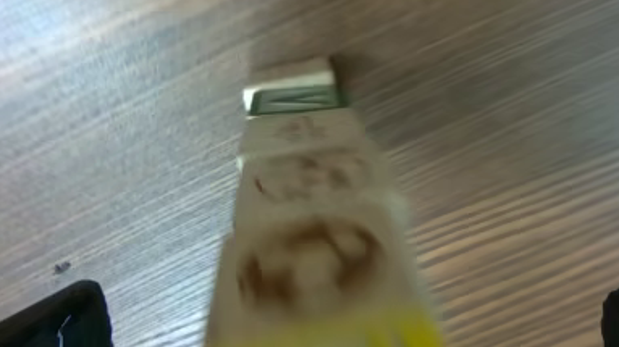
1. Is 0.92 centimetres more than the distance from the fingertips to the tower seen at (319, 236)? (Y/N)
N
